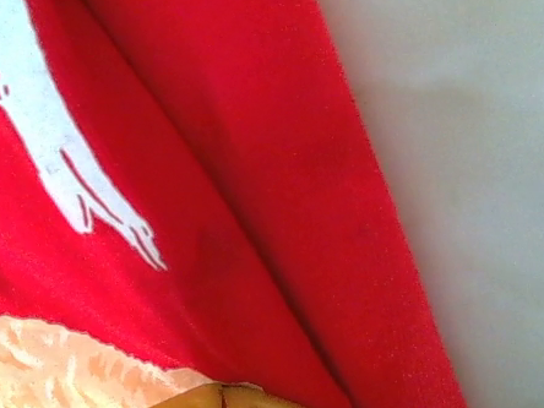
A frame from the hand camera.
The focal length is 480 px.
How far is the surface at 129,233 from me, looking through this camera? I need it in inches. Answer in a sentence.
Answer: The camera is 2.8 inches from the surface at 129,233.
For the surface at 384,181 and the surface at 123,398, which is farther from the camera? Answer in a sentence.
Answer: The surface at 123,398 is farther.
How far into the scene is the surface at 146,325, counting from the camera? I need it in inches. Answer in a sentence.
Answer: The depth is 3.1 inches.
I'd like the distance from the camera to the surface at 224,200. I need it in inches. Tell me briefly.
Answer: About 2.8 inches from the camera.
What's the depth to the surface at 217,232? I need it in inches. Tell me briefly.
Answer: Somewhere near 2.8 inches.
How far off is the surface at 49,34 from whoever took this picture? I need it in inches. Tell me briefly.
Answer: Around 2.5 inches.
